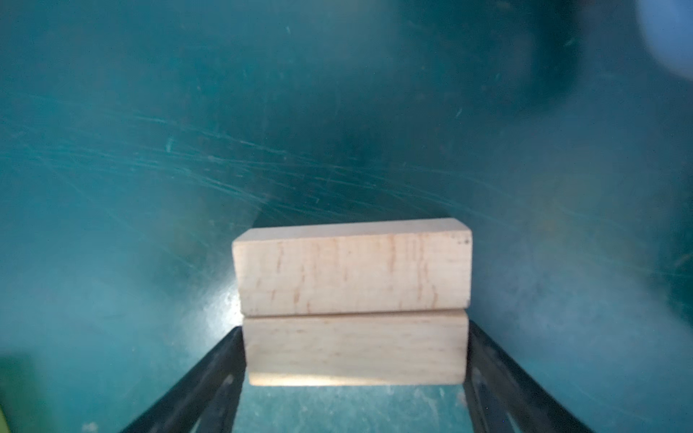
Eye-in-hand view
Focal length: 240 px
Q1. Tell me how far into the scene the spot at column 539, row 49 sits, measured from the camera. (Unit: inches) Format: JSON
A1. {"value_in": 3.1}

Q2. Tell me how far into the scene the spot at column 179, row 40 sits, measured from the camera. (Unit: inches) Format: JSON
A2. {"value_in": 3.2}

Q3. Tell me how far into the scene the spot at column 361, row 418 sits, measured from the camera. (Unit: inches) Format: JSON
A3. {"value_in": 4.1}

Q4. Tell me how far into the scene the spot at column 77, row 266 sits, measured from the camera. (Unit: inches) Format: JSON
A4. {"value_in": 3.8}

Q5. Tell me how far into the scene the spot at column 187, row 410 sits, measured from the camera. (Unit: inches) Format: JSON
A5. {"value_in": 2.4}

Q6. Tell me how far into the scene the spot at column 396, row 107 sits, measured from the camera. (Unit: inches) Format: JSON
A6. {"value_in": 3.2}

